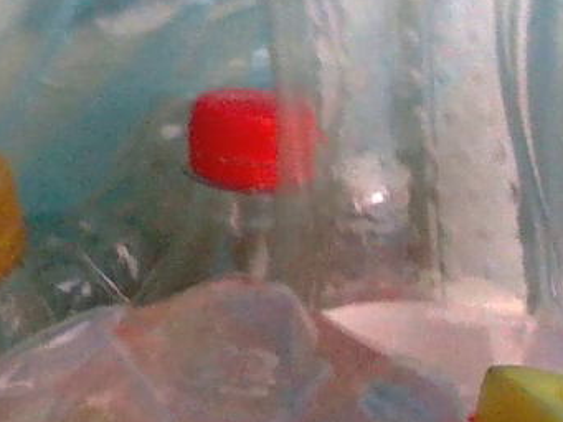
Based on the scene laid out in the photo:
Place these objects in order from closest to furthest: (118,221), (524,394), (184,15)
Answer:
(524,394) → (184,15) → (118,221)

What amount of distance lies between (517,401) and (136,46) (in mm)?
132

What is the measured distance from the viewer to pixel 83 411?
8.1 cm

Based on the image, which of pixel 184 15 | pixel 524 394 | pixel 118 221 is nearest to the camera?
pixel 524 394

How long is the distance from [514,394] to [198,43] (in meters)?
0.133

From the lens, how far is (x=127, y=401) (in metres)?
0.083

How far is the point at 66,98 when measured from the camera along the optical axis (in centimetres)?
17.3

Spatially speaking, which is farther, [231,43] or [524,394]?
[231,43]

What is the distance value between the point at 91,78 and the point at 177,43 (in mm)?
27

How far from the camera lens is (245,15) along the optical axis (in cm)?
18.7

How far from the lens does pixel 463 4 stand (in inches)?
7.03

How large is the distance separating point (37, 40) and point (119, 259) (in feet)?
0.235

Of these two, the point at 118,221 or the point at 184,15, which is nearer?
the point at 184,15

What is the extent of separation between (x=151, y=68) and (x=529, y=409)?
13.6 cm

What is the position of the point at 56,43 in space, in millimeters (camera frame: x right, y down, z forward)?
(-58, -43, 159)

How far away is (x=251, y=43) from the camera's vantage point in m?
0.195

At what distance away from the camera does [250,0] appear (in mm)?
184

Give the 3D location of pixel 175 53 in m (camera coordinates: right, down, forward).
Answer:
(-0.031, -0.046, 0.183)

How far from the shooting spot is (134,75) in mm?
181

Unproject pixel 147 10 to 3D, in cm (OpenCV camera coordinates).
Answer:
(-3.6, -5.4, 16.8)

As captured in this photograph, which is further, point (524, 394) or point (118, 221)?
point (118, 221)

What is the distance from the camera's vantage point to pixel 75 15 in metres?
0.156
